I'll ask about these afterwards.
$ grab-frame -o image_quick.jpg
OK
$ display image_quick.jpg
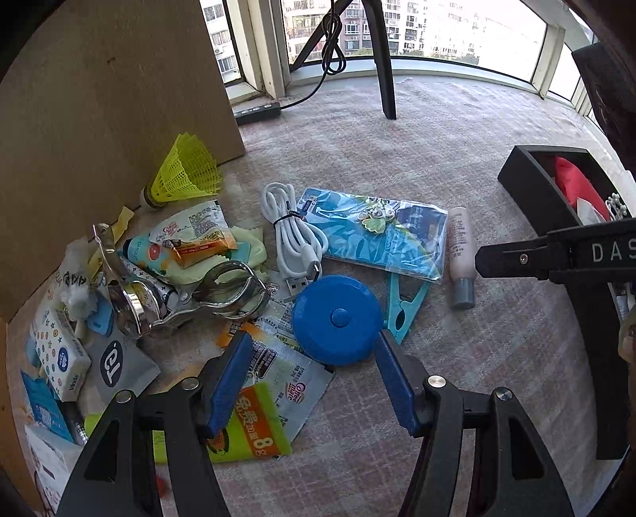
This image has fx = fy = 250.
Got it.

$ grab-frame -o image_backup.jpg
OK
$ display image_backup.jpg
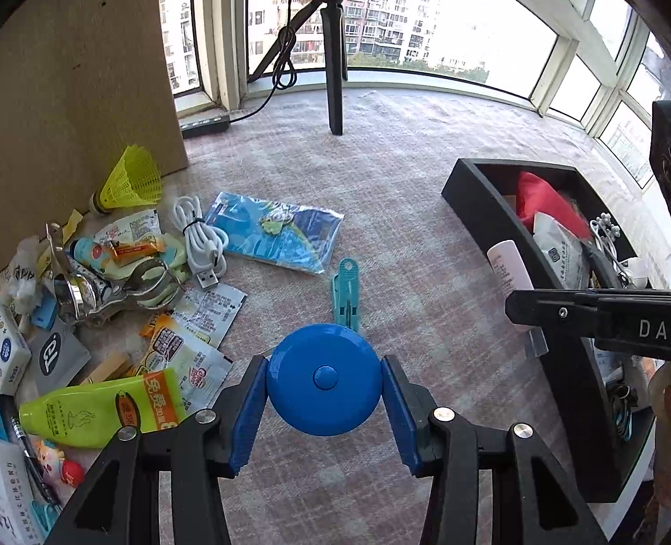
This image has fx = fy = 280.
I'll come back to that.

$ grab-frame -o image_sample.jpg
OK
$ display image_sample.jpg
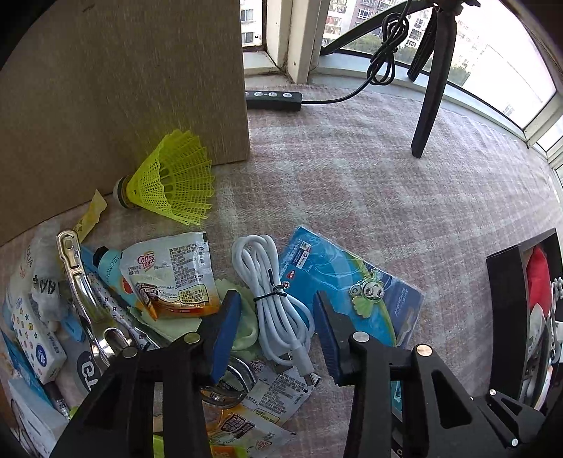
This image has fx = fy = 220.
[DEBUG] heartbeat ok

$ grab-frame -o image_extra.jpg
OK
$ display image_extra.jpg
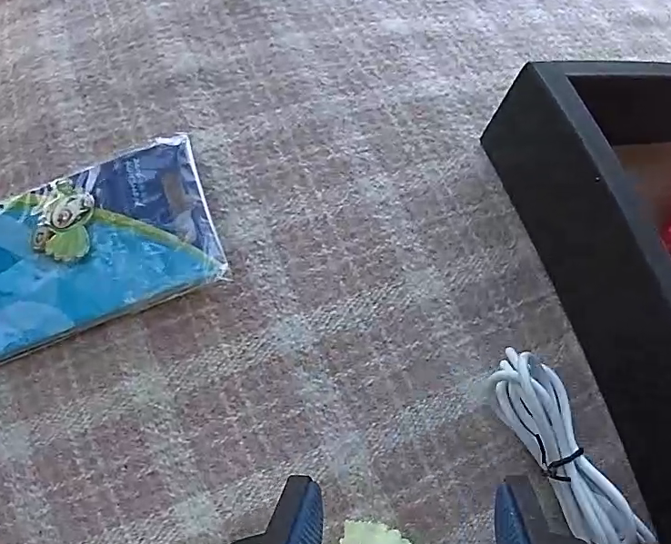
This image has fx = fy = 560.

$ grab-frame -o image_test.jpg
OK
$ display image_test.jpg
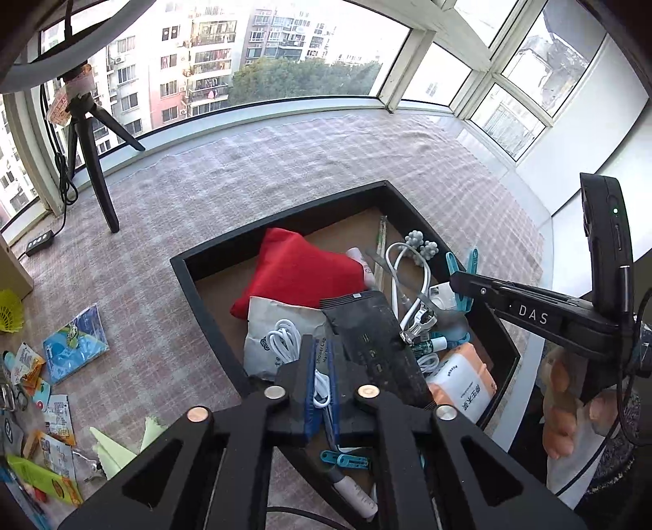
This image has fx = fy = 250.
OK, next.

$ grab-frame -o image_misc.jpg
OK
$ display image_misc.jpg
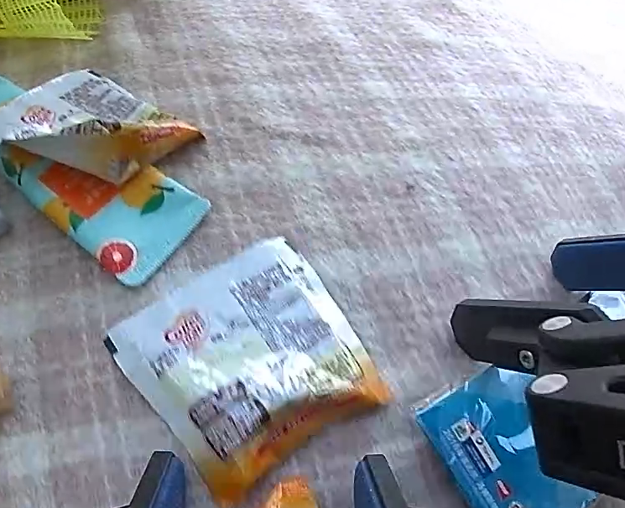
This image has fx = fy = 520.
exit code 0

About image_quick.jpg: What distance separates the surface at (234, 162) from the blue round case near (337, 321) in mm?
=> The distance is about 177 mm.
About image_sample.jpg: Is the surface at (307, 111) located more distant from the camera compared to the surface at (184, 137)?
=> yes
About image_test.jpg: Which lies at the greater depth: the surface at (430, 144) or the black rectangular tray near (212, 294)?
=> The surface at (430, 144) is farther.
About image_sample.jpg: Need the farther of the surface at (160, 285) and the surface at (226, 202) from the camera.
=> Looks like the surface at (226, 202).
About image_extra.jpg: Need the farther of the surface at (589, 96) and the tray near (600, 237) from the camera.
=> The surface at (589, 96) is the farther one.
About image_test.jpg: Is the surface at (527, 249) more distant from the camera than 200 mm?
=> yes
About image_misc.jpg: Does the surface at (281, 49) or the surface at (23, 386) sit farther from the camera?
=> The surface at (281, 49) sits farther back.
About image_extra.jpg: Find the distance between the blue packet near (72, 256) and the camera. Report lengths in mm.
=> About 162 mm.
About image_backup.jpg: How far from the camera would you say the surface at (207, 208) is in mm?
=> Approximately 212 mm.
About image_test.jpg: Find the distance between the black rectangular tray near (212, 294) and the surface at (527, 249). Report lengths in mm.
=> Around 757 mm.
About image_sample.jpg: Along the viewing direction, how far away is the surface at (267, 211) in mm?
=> It's roughly 149 mm from the lens.
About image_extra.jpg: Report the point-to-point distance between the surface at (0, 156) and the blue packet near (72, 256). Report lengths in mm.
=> They're about 63 mm apart.
